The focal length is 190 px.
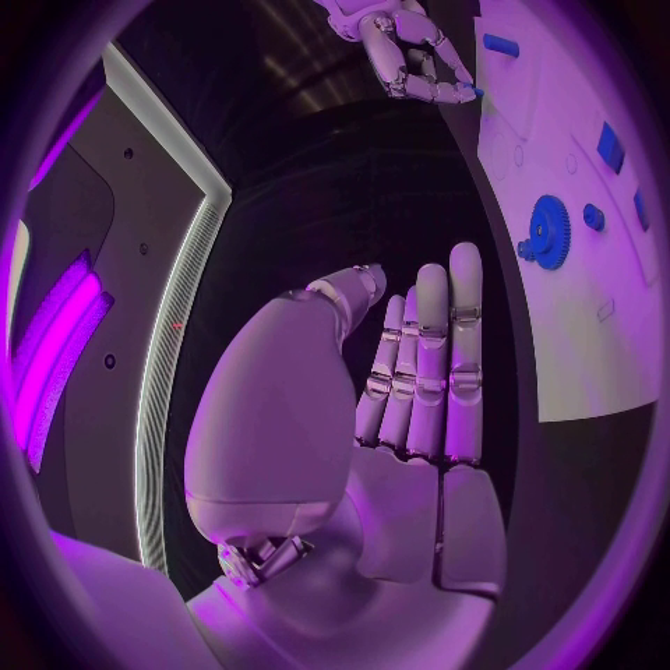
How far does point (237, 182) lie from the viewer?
1.42 meters

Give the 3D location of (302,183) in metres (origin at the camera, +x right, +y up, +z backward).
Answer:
(-0.228, 0.785, -1.058)

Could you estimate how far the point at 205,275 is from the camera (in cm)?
123.9

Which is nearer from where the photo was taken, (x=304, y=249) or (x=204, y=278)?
(x=304, y=249)

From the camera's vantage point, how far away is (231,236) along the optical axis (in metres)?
1.23

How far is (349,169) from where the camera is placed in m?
0.94

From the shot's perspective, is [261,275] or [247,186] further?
[247,186]

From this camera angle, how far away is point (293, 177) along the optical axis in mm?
1109

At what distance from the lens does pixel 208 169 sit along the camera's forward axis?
3.939 feet

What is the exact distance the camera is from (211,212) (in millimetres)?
1318

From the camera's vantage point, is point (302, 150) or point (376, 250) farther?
point (302, 150)

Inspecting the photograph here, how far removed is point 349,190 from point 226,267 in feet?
2.93

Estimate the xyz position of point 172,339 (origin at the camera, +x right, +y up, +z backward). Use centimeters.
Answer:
(-123.7, -2.3, -110.1)

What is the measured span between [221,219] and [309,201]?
38.52 inches

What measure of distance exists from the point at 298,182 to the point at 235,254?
22.60 inches

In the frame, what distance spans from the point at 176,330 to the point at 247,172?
1.23m

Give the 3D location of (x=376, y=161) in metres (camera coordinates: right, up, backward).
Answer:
(0.217, 0.792, -0.887)

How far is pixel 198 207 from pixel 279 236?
1008mm

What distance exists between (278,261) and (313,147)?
32.55 inches

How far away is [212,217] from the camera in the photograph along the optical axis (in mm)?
1328

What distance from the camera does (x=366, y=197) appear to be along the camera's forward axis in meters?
0.85
